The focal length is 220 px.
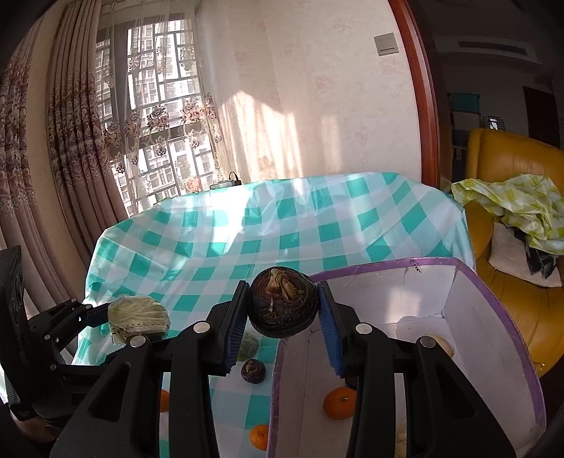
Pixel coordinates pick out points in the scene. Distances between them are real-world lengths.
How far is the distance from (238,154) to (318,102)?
1.833 ft

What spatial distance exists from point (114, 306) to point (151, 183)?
1.353m

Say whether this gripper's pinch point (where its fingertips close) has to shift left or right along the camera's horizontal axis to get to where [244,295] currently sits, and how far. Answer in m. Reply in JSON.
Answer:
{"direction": "left", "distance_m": 0.021}

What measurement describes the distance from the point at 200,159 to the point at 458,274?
5.169 feet

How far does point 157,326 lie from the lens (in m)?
0.148

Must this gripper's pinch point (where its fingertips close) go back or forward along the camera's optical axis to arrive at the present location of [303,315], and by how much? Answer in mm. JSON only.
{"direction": "back", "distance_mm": 28}

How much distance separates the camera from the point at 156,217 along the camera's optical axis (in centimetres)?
66.1

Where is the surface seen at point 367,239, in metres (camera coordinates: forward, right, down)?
(0.502, 0.204, 0.013)

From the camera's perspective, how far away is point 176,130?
3.881 ft

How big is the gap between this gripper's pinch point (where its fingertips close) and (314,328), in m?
0.232

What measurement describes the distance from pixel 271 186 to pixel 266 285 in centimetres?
57.2

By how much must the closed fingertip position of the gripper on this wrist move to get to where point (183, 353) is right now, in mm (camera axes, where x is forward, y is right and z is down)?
(-69, -35, 4)

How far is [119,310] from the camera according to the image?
14.7cm

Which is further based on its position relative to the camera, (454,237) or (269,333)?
(454,237)

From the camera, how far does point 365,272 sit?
0.282m

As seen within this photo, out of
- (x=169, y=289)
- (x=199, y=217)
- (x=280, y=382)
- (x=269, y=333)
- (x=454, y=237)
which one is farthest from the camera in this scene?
(x=199, y=217)

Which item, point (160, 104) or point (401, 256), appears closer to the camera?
point (401, 256)

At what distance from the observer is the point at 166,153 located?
120.3cm

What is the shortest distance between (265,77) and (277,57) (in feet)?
0.467

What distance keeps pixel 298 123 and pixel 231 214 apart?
0.683 metres

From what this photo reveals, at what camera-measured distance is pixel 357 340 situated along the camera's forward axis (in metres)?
0.071

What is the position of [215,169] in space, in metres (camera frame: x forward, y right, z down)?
(1.504, -0.505, -0.474)

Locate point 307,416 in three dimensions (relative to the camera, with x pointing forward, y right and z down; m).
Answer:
(0.198, 0.030, 0.228)

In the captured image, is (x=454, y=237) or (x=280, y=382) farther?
(x=454, y=237)

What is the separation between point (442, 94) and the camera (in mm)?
509

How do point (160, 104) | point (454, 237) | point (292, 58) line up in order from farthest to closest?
1. point (160, 104)
2. point (292, 58)
3. point (454, 237)

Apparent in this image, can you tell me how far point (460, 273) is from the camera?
0.232 metres
